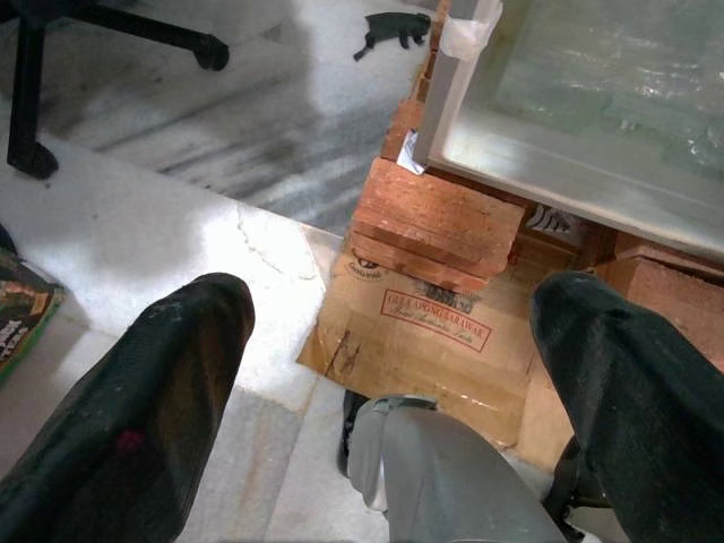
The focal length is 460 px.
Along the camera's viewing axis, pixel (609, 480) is 74 mm out.
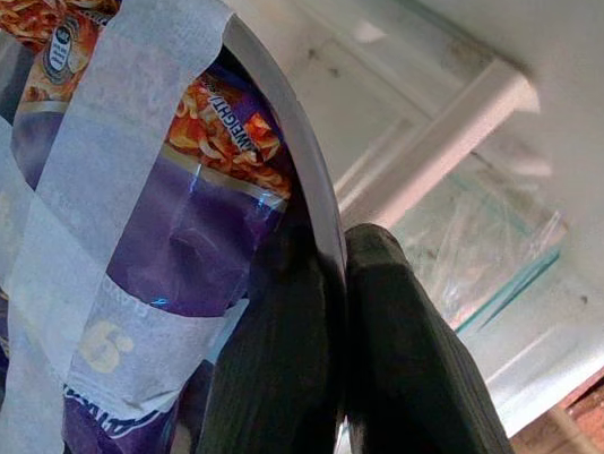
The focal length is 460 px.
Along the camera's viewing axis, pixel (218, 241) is 100 mm out.
